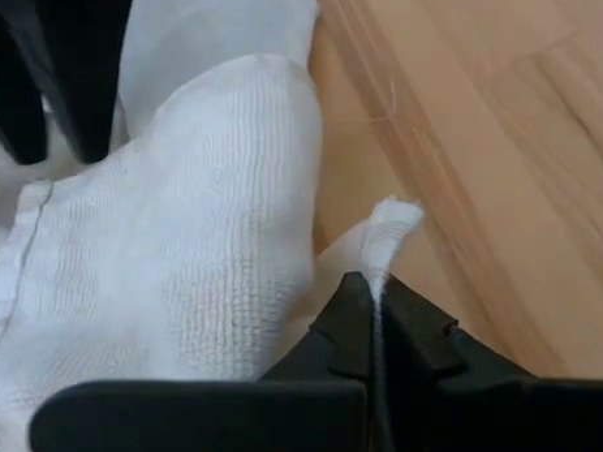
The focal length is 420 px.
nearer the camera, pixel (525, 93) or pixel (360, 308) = pixel (360, 308)
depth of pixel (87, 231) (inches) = 6
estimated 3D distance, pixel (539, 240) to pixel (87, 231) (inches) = 7
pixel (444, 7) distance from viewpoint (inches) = 8
